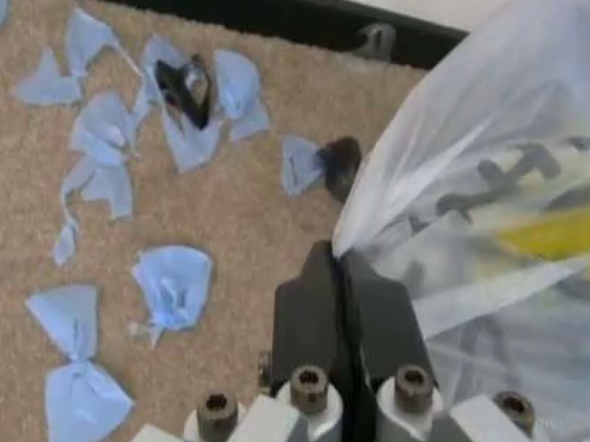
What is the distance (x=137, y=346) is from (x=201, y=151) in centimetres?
14.7

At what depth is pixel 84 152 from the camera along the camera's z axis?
388 millimetres

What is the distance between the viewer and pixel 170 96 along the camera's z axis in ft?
1.405

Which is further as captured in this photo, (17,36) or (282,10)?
(282,10)

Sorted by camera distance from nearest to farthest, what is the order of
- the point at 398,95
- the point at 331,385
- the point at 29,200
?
the point at 331,385, the point at 29,200, the point at 398,95

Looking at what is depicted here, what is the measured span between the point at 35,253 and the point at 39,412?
0.303 ft

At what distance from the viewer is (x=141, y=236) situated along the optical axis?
383 mm

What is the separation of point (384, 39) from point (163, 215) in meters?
0.285

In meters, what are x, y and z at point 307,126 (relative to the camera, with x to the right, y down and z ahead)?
(0.013, -0.073, 0.477)

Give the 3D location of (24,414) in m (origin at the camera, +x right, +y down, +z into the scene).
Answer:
(-0.194, 0.104, 0.314)

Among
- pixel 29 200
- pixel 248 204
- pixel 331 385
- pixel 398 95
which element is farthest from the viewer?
pixel 398 95

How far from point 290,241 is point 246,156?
0.076 meters

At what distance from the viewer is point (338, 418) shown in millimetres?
86

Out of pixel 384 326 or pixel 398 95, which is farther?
pixel 398 95

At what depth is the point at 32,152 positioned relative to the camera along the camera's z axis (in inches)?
14.70

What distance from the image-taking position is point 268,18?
47.9cm

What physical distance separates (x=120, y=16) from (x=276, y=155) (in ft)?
0.582

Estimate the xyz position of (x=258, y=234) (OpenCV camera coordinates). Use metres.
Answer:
(-0.033, 0.010, 0.422)

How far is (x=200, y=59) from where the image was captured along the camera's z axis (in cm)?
44.6

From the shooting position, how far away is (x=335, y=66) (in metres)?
0.515

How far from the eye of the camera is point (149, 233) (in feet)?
1.269

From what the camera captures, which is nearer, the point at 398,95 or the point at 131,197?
the point at 131,197

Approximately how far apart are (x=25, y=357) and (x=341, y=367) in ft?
1.029
